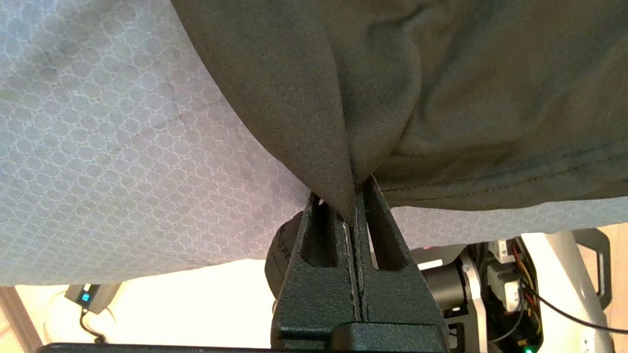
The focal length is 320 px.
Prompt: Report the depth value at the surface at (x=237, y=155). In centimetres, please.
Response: About 14.4 centimetres from the camera.

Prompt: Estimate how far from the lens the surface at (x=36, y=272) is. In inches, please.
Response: 7.6 inches, roughly.

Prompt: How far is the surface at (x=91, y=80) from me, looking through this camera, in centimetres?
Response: It's roughly 13.1 centimetres from the lens.

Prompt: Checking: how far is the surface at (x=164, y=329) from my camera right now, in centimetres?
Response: Somewhere near 85.4 centimetres.

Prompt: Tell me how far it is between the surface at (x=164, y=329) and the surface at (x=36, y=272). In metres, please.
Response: 0.781 metres

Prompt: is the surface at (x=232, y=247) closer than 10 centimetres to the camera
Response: No

